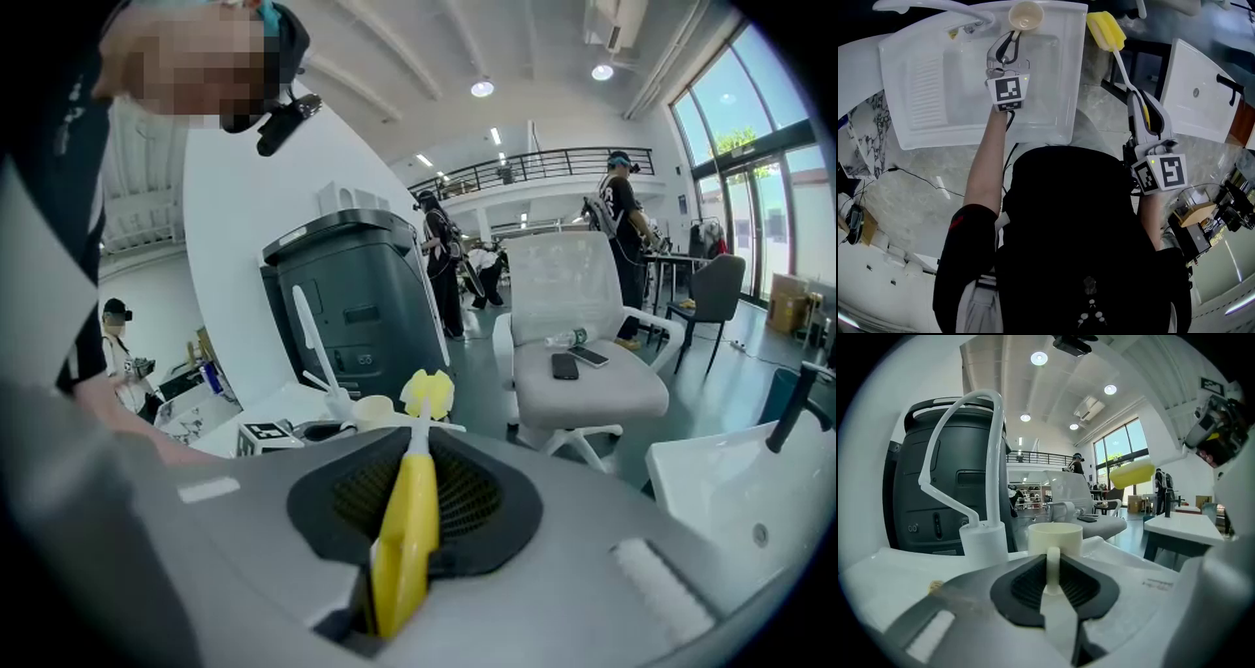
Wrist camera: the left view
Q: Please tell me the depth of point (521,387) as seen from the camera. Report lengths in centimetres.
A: About 53.1 centimetres from the camera.
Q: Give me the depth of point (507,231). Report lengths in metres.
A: Around 5.111 metres.
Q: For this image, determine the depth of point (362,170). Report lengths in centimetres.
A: Roughly 221.3 centimetres from the viewpoint.
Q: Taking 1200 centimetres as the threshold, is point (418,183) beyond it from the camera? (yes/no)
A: no
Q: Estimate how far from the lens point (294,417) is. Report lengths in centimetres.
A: It's roughly 50.1 centimetres from the lens.
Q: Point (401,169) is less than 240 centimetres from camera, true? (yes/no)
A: no
